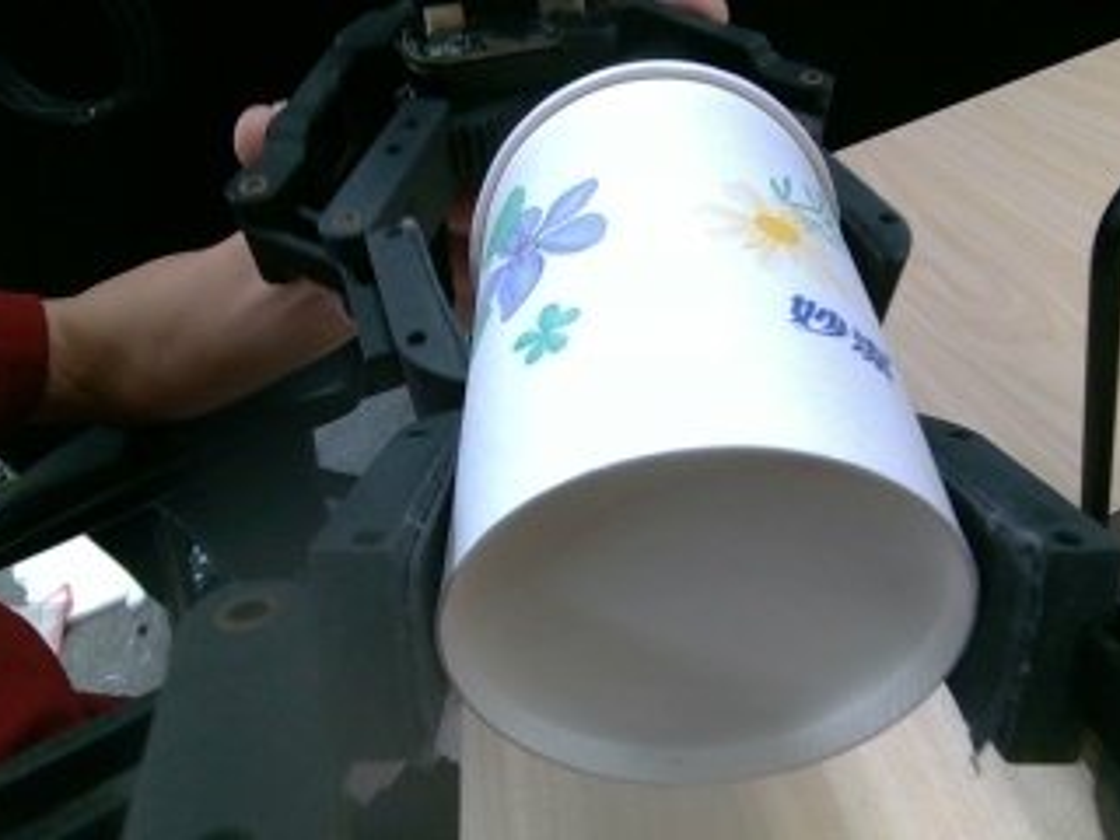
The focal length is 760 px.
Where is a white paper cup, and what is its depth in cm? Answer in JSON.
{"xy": [708, 614], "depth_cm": 6.8}
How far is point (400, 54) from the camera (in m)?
0.17
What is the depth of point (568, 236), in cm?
7.9
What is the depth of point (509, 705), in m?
0.07
